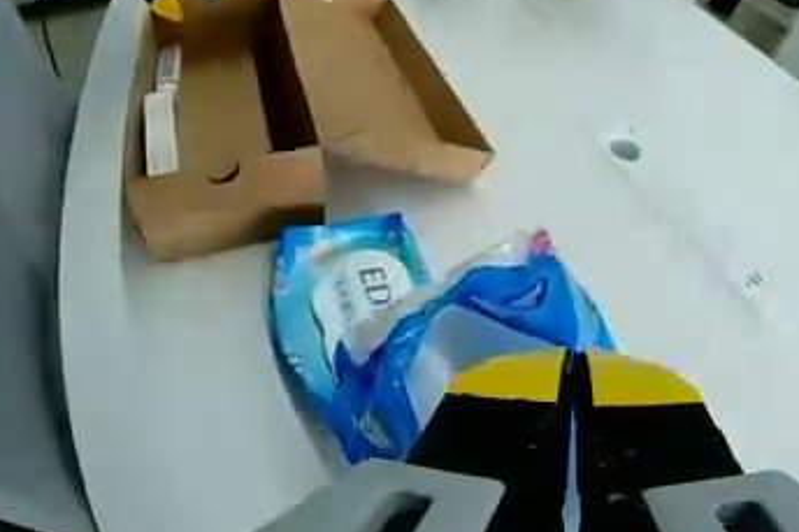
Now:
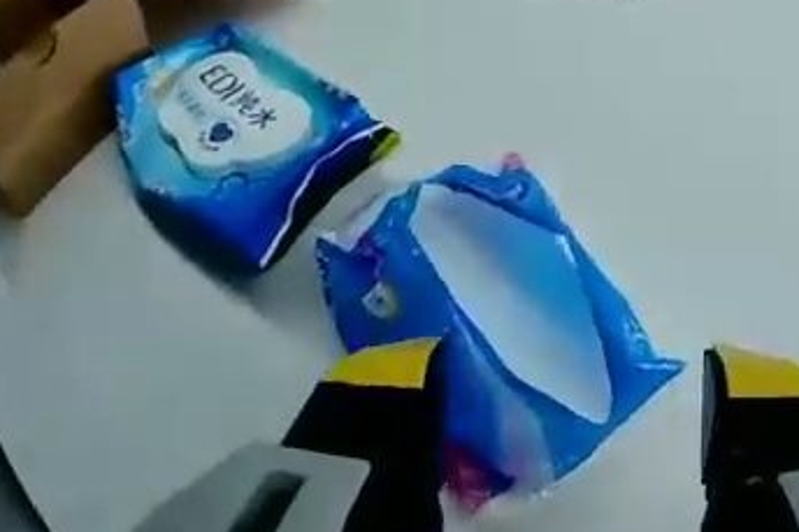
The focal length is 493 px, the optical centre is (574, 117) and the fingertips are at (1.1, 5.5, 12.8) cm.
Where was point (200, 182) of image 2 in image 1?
[331, 377]
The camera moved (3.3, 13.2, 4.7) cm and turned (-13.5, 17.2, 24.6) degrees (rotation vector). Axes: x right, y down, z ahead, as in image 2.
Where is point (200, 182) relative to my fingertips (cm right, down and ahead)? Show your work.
Same point in image 1: (331, 377)
Lens distortion: too large to triangulate
Depth by eye ≈ 18.1 cm
Right of the camera ≈ -17.6 cm
Down from the camera ≈ 3.0 cm
Offset = (right, down, depth) - fingertips = (-17.6, 3.0, 18.1) - (1.1, 5.5, 12.8) = (-18.7, -2.5, 5.3) cm
Between the fingers? no
